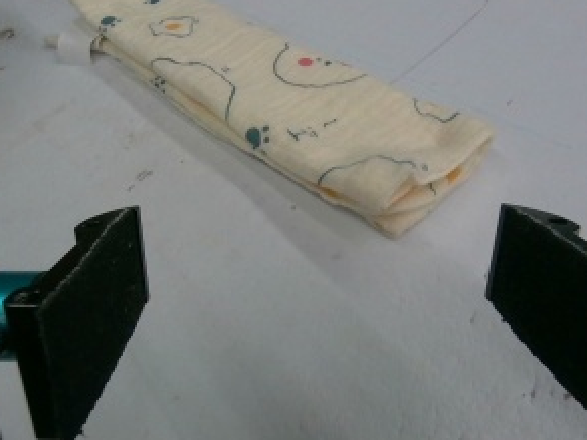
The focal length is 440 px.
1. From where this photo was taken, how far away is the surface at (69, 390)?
In camera coordinates, the surface at (69, 390) has a depth of 68 mm.
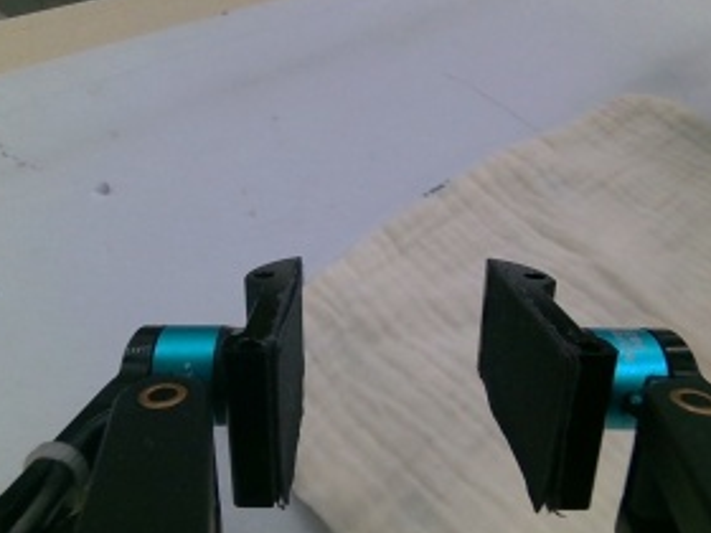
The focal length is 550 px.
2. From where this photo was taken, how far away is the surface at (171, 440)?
In camera coordinates, the surface at (171, 440) has a depth of 61 mm.
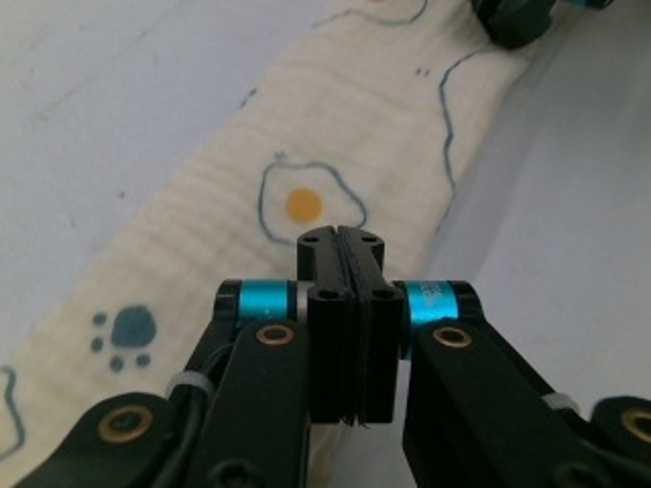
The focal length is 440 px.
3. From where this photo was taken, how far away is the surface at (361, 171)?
In camera coordinates, the surface at (361, 171) has a depth of 125 mm.
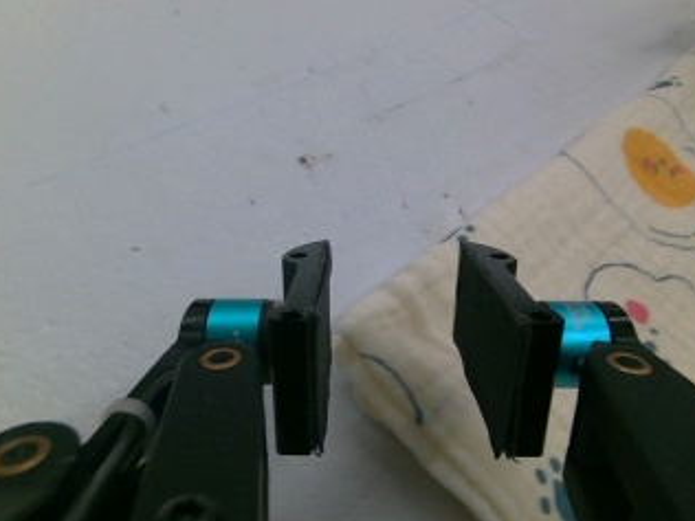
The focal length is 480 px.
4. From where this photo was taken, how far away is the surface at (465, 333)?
In camera coordinates, the surface at (465, 333) has a depth of 99 mm.
